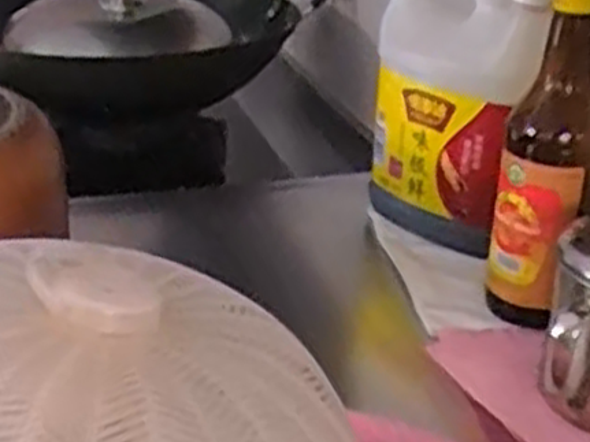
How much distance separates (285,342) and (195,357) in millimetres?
48

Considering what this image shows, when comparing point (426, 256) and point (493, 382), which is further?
point (426, 256)

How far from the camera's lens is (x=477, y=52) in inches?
30.39

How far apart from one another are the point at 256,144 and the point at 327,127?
0.34 meters

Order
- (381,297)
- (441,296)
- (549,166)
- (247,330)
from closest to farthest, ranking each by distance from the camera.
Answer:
(247,330) → (549,166) → (441,296) → (381,297)

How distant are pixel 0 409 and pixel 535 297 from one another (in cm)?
45.2

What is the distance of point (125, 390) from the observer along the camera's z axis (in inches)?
12.90

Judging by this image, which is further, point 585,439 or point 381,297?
point 381,297

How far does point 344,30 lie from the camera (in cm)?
140.4

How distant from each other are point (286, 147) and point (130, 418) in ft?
4.25

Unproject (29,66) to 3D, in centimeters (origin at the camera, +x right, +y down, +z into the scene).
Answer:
(-27.8, -16.2, 101.3)

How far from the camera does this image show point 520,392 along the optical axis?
0.64 meters

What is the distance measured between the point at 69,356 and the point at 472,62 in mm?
531

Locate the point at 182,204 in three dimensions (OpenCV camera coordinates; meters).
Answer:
(-0.111, -0.016, 0.969)

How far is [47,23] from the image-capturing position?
45.59 inches

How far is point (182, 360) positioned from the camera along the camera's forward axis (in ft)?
1.17

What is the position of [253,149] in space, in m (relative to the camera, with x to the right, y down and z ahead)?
(-0.053, -0.092, 1.273)

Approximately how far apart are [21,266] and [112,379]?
0.07m

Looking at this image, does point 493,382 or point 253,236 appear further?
point 253,236

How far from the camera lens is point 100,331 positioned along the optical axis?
0.35 meters

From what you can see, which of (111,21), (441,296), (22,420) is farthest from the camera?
(111,21)

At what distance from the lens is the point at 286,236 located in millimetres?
972

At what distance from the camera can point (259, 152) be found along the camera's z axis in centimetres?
128.2
